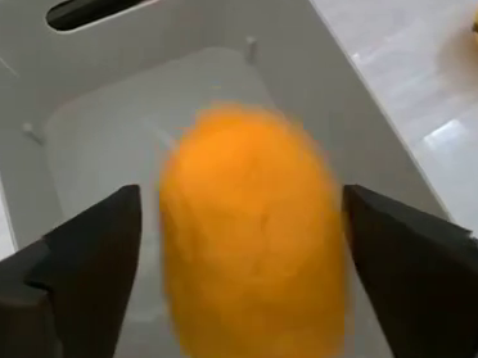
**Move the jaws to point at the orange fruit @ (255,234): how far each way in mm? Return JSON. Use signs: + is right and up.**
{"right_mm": 3, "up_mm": -4}

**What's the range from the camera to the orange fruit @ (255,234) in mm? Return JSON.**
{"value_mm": 106}

